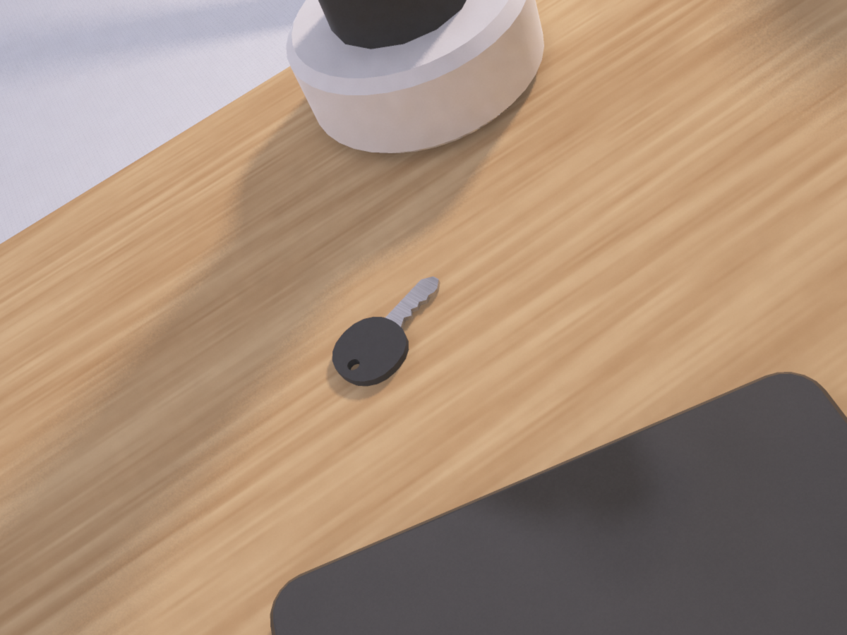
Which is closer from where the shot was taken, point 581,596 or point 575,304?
point 581,596

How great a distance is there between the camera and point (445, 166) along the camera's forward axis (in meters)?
0.312

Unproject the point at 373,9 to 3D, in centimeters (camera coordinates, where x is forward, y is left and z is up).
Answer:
(29.3, 1.7, 10.3)

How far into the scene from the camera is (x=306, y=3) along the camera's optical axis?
33.9 cm

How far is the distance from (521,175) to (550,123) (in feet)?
0.084

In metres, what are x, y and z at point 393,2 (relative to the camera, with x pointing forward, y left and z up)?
(0.291, 0.010, 0.105)

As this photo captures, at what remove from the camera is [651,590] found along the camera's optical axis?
195mm

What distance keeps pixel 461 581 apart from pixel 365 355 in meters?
0.082

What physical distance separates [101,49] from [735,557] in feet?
7.884

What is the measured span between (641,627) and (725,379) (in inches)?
2.82

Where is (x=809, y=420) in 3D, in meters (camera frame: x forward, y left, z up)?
(0.208, -0.092, -0.024)

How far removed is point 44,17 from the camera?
2500mm

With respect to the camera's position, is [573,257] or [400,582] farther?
[573,257]

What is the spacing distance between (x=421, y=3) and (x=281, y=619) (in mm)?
199

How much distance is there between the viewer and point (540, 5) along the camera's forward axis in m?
0.353

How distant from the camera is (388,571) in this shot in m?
0.216

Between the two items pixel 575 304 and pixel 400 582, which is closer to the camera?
pixel 400 582

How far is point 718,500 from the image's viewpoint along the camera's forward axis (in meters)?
0.203

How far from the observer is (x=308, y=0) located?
1.115 ft

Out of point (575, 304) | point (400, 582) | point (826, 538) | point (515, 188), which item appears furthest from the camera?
point (515, 188)

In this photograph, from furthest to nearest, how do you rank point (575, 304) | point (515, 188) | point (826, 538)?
point (515, 188), point (575, 304), point (826, 538)

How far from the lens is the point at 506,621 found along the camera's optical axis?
0.200 metres

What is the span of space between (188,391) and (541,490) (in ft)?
0.413
